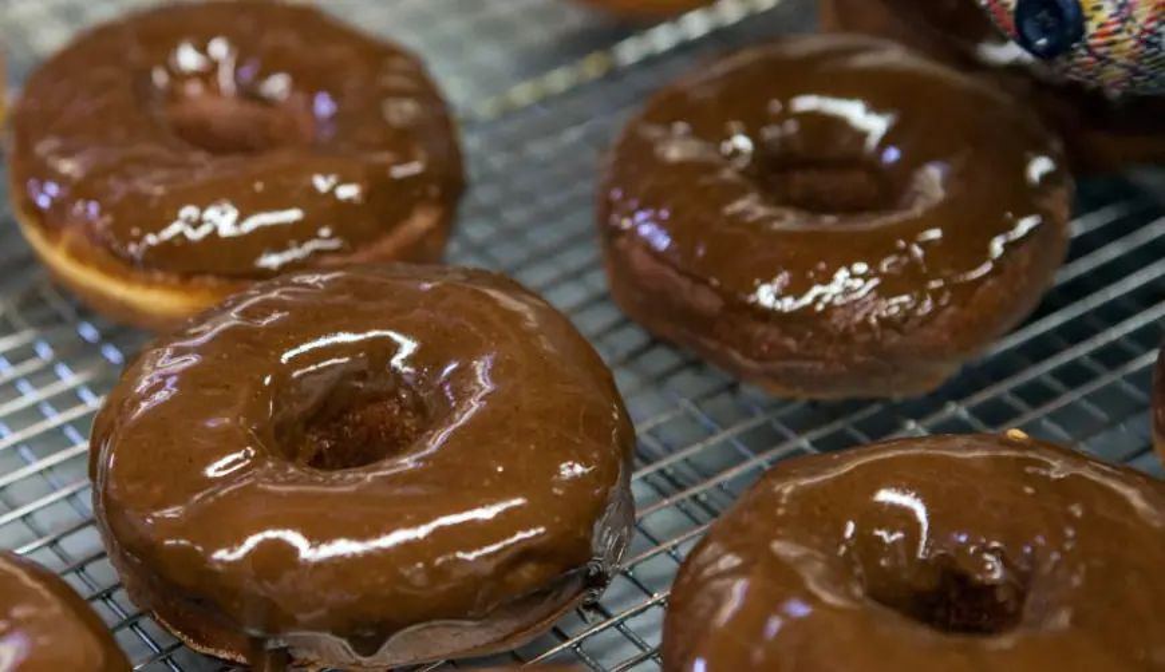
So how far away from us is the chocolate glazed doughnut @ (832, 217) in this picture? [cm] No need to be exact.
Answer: 40 cm, roughly.
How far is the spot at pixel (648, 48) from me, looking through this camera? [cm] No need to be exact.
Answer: Estimated at 52 cm.
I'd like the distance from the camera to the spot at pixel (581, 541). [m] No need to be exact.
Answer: About 0.34 m from the camera.
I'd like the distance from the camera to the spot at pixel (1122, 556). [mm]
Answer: Approximately 322 mm.
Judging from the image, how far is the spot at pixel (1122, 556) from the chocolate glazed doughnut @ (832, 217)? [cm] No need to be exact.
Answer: It comes to 10 cm.
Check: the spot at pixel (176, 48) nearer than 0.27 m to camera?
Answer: Nope.
